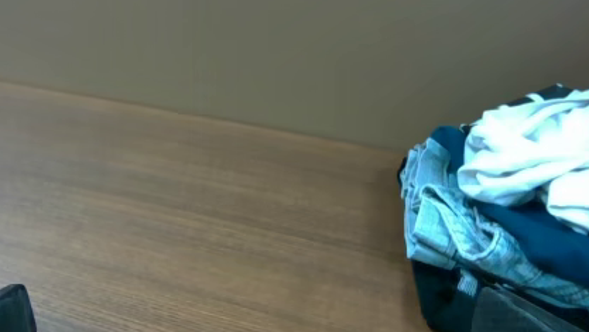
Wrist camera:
Operator: Find the depth of the surface at 315,223. Measure in millimetres. Tell me briefly.
Robot: The surface at 315,223 sits about 456 mm away.
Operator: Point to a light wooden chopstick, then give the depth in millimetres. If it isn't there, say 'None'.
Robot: None
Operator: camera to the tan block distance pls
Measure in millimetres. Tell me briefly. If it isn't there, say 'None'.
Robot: None
Operator: For this image, determine the depth of the white garment. Measure in millimetres. Tell me briefly. If it isn't there, say 'None'.
Robot: The depth is 356 mm.
